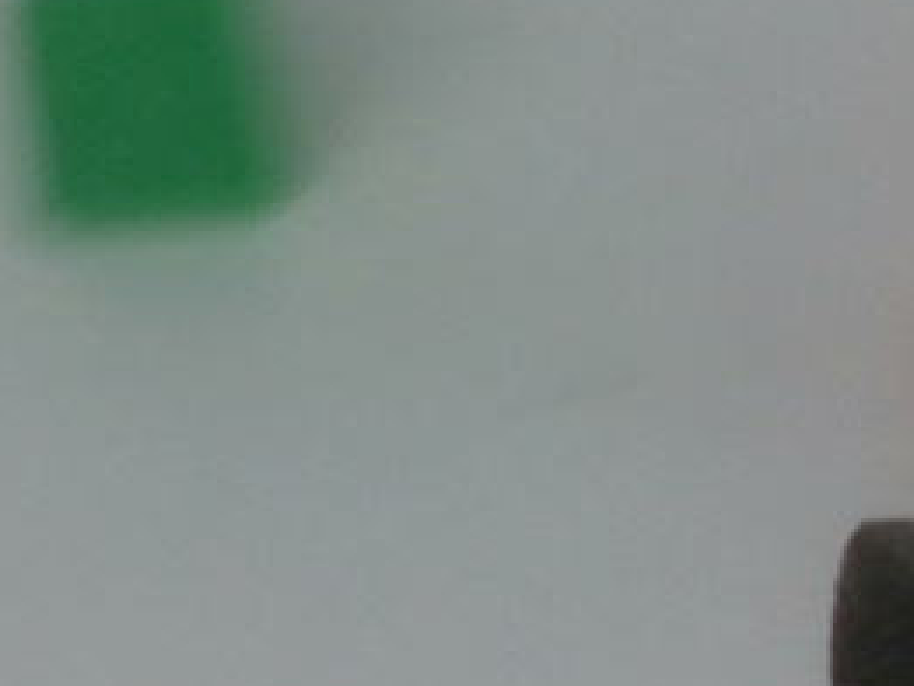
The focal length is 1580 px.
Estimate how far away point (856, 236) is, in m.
0.362
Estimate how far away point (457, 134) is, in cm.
35.9
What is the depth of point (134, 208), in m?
0.304
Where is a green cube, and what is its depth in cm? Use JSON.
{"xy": [141, 57], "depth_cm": 30.7}
